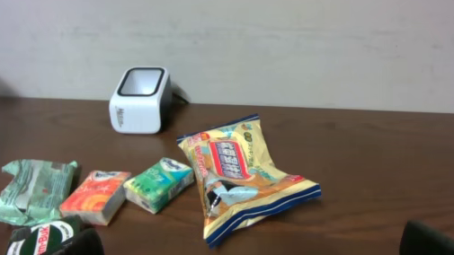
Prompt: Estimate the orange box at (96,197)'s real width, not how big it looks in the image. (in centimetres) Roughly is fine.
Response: 6 centimetres.

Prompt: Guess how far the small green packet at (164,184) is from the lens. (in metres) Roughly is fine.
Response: 0.34 metres.

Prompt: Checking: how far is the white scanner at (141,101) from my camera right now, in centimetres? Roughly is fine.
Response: 48 centimetres.

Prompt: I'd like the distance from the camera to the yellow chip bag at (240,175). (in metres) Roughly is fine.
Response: 0.35 metres.

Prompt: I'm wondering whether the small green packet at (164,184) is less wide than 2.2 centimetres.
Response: No.

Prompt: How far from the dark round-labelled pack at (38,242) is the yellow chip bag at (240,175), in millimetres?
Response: 213 millimetres.

